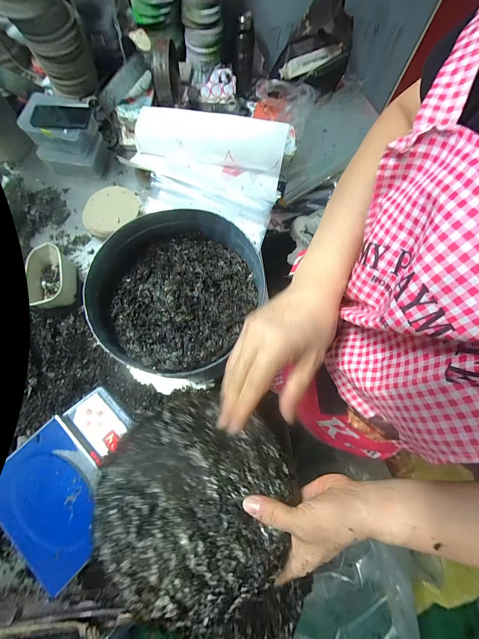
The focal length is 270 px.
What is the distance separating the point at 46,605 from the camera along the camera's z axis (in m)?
0.58

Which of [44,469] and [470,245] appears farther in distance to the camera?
[44,469]

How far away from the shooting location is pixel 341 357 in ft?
0.93

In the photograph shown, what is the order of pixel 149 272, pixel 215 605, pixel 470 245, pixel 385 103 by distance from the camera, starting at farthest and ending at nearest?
pixel 385 103
pixel 149 272
pixel 215 605
pixel 470 245

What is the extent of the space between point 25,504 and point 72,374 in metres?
0.27

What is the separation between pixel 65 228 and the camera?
0.83 meters

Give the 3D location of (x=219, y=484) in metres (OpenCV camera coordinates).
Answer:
(-0.022, 0.180, 0.294)

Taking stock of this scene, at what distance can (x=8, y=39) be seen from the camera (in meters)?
0.83

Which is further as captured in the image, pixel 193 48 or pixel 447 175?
pixel 193 48

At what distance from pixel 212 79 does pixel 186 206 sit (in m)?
0.61

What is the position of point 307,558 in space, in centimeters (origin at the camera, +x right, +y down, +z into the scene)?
(6.5, 22.9, 25.8)

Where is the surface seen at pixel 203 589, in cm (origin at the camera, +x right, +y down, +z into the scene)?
(-3.1, 23.1, 23.0)

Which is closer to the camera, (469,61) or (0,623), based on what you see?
(469,61)

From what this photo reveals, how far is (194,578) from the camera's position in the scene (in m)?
0.24

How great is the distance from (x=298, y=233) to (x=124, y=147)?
0.68 m

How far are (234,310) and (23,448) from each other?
0.57m

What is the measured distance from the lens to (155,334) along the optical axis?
353mm

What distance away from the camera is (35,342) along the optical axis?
2.318ft

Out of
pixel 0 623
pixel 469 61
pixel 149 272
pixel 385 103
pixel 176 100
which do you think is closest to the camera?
pixel 469 61

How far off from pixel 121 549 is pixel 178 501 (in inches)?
2.32

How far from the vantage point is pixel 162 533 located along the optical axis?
256 mm

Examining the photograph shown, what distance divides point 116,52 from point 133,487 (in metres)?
1.32

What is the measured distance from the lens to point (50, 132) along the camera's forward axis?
0.74m
